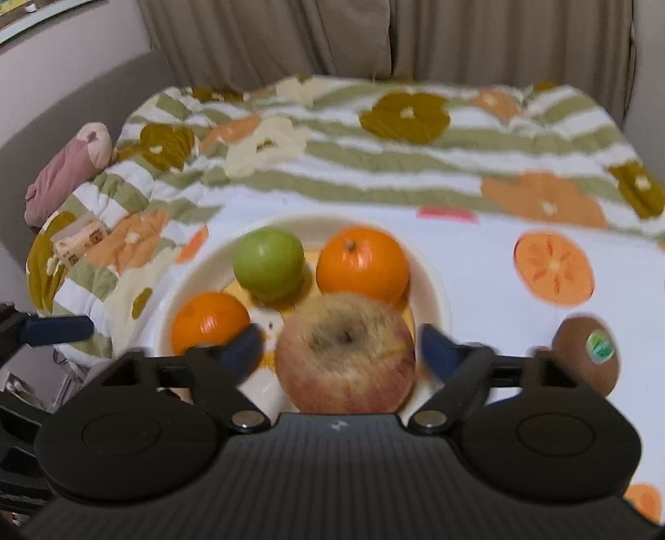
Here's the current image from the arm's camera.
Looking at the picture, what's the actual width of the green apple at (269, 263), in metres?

Just about 0.06 metres.

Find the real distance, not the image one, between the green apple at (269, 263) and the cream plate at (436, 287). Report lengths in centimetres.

Close to 11 centimetres.

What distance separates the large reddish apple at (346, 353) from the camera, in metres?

It's about 0.11 metres away.

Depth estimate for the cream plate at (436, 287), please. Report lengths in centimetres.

19 centimetres from the camera.

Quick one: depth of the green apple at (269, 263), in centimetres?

21 centimetres or so.

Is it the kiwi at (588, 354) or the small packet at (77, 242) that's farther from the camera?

The small packet is further.

